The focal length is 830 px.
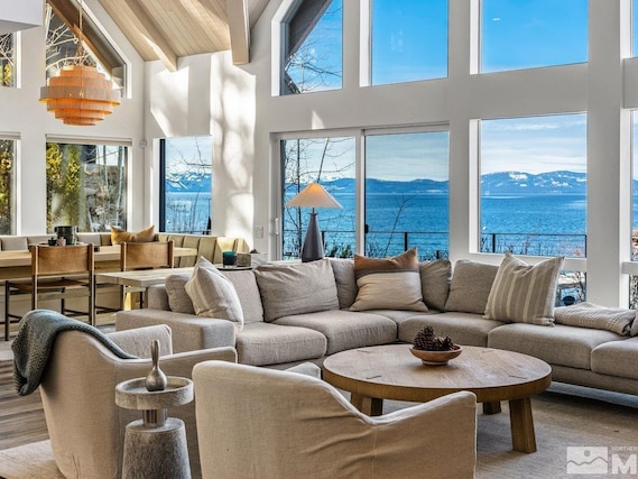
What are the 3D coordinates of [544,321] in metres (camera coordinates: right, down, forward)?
(1.53, 0.56, 5.65)

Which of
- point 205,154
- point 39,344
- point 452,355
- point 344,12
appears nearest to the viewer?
point 39,344

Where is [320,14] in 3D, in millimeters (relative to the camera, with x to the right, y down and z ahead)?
(12, -2346, 8664)

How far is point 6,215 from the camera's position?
940 centimetres

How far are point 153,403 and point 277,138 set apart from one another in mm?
6617

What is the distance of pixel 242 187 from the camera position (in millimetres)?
9240

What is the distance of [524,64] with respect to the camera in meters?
7.03

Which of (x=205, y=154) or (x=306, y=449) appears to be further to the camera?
(x=205, y=154)

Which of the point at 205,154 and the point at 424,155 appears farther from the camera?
the point at 205,154

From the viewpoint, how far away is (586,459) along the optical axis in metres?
4.09

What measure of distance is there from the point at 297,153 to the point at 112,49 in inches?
123

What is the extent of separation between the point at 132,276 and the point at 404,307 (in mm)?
2128

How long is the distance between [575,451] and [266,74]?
5810 millimetres

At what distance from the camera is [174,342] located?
5.17 meters

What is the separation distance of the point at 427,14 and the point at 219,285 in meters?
3.72

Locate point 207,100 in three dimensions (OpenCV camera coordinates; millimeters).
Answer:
(-1274, -1596, 9563)

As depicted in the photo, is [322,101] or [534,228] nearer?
[534,228]

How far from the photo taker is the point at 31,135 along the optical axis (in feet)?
31.2

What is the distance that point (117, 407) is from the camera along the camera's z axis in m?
3.51

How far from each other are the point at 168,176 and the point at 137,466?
8.12 meters

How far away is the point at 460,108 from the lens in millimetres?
7340

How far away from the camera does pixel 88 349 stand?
352 cm

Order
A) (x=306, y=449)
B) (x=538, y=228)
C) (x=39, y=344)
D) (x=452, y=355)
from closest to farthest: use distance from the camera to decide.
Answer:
(x=306, y=449) → (x=39, y=344) → (x=452, y=355) → (x=538, y=228)
